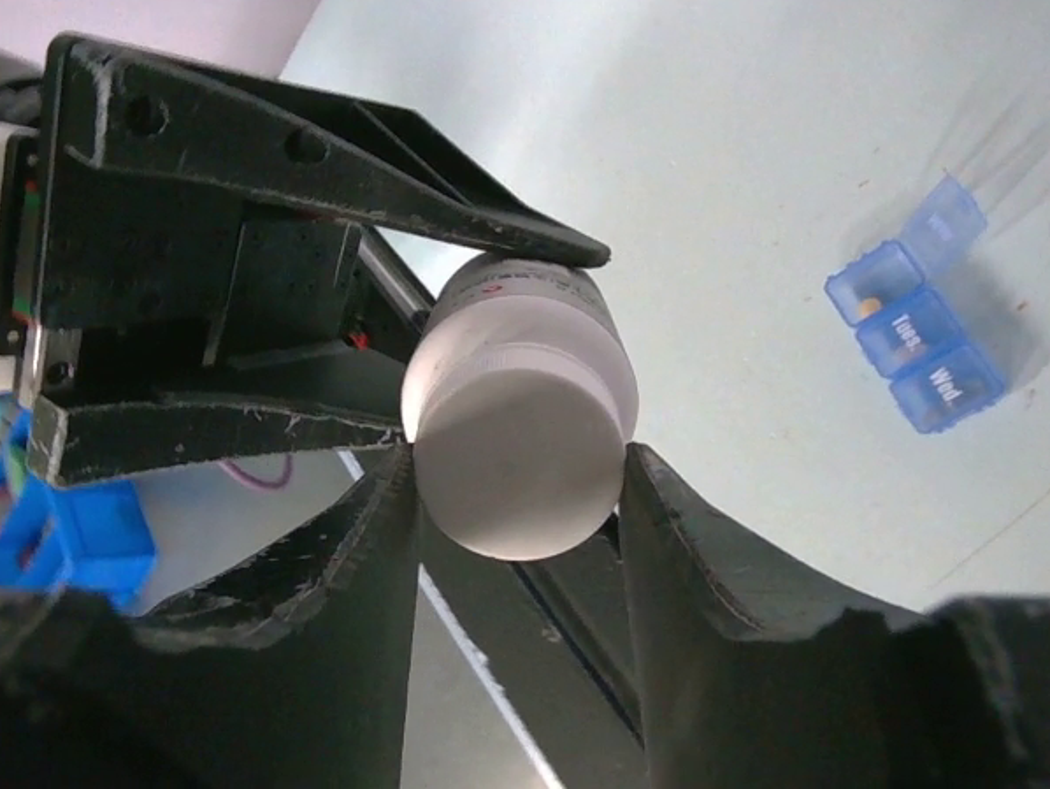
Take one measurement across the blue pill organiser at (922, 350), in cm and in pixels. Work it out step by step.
Real span ≈ 8.3 cm
Edge pixels: (896, 239), (996, 400)
Span in the image = √((996 - 896)² + (400 - 239)²) = 190 px
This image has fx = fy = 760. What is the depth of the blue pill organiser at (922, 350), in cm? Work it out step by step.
Depth = focal length × real span / span in the image = 760 × 8.3 / 190 = 33.2 cm
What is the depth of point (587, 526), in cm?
13.9
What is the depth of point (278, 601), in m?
0.073
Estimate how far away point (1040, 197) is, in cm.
33.0
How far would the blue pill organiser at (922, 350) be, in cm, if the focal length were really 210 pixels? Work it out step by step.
Depth = focal length × real span / span in the image = 210 × 8.3 / 190 = 9.2 cm
